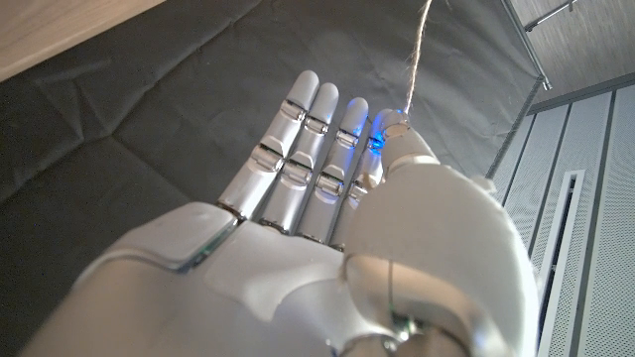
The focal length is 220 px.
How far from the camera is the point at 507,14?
0.856 metres

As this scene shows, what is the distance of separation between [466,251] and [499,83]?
3.445 feet

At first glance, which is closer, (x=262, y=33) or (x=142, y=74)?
(x=142, y=74)

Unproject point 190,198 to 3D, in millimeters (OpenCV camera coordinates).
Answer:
(-229, 21, 385)

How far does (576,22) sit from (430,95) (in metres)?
1.715

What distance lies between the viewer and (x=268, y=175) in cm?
10.3

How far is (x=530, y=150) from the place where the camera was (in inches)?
65.61

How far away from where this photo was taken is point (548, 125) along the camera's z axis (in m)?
1.701

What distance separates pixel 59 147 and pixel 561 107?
2.710 meters

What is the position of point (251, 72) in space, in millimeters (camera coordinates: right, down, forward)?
(-136, -205, 431)

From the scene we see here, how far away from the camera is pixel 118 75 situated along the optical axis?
34.6cm

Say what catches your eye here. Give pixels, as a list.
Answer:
- strand [417, 45]

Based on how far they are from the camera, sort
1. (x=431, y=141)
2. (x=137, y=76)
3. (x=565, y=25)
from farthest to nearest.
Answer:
(x=565, y=25)
(x=431, y=141)
(x=137, y=76)

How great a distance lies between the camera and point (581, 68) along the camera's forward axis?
1.564m

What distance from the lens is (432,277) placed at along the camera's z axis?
0.154ft

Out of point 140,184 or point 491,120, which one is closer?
point 140,184

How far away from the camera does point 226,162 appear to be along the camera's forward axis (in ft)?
1.348

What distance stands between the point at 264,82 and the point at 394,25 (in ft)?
1.359
